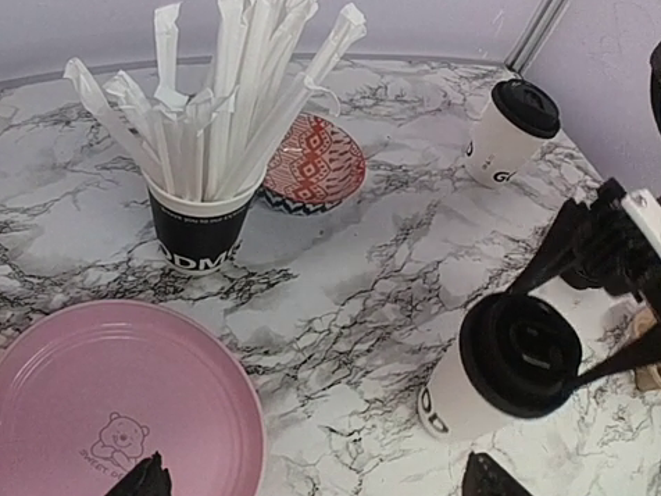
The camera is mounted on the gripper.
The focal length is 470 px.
Pixel column 302, row 61 — depth? 0.603 m, roughly.
Pixel column 354, row 398 — depth? 0.354 m, roughly.
Pixel column 554, row 211 — depth? 0.571 m, roughly.
Pixel column 152, row 359 — depth? 0.318 m, roughly.
Pixel column 320, row 492 — depth? 0.304 m, roughly.
Pixel column 313, row 28 — depth? 0.611 m, roughly.
What's the distance to pixel column 63, row 202 from the camera position? Its depth is about 0.377 m.
